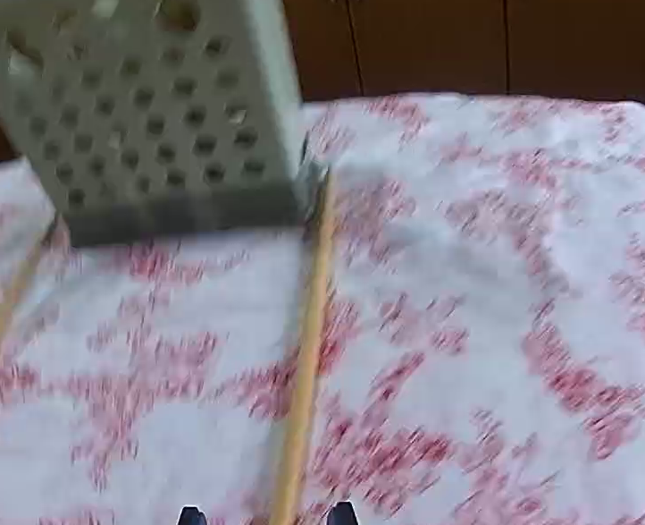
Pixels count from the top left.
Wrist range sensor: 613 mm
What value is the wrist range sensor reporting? 613 mm
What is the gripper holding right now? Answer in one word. Nothing
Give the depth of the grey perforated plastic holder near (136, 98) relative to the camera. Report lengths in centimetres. Around 21.1 centimetres
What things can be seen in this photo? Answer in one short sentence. A grey container with holes, thin tan sticks, a patterned cloth, brown panels behind it and two dark gripper tips are in view.
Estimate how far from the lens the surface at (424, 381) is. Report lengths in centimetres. Around 17.2 centimetres
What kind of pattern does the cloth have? Pinkish-red floral print on white
